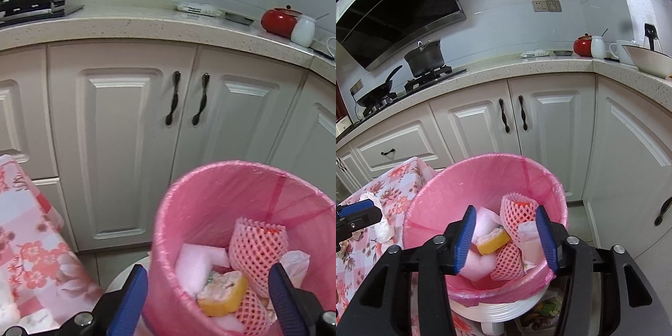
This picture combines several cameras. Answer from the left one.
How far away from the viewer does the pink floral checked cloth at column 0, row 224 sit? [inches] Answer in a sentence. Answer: Relative to the camera, the pink floral checked cloth at column 0, row 224 sits at a depth of 10.6 inches.
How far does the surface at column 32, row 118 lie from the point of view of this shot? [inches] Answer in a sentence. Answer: The estimated depth of the surface at column 32, row 118 from the camera is 19.0 inches.
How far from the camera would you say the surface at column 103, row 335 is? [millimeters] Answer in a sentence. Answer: The distance between the lens and the surface at column 103, row 335 is 69 millimeters.
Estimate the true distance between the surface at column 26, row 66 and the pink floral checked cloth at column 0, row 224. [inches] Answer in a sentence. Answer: A straight line from the surface at column 26, row 66 to the pink floral checked cloth at column 0, row 224 would be 12.0 inches long.
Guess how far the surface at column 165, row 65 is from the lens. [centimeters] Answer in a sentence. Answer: Along the camera's viewing axis, the surface at column 165, row 65 is 49.0 centimeters out.
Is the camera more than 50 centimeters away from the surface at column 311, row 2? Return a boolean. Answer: true
